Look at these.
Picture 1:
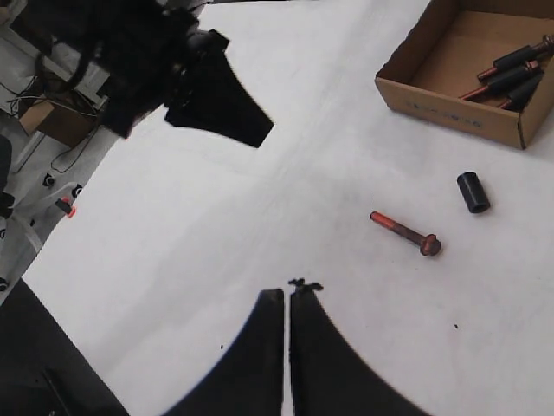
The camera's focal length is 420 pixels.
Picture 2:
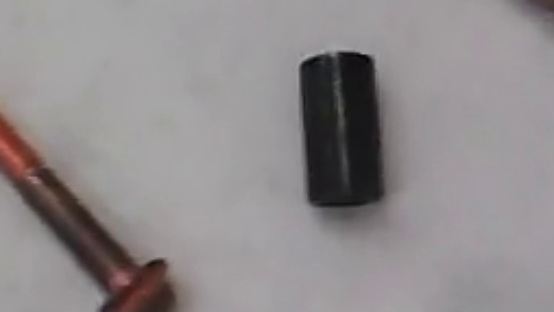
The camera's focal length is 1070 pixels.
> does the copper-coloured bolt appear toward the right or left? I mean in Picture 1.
Right.
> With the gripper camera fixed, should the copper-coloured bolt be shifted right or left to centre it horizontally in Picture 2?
Right.
